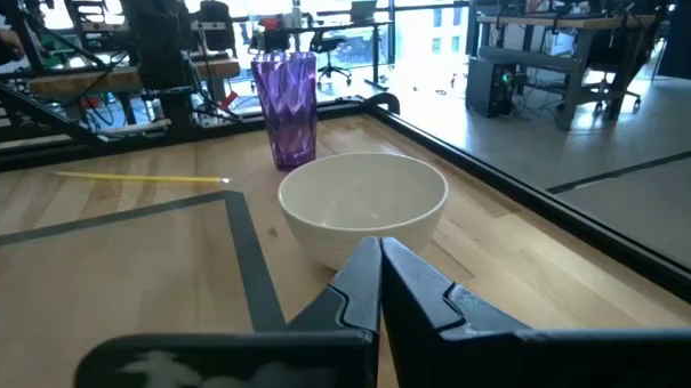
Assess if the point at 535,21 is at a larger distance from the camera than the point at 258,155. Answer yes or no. yes
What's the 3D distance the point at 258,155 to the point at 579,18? I get 303.4 cm.
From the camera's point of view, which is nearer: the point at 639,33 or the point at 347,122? The point at 347,122.
